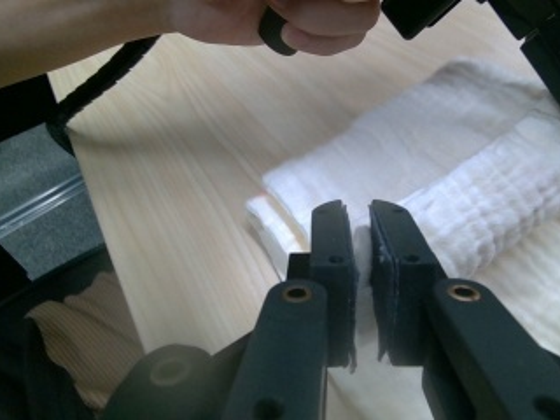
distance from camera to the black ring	17.6 cm
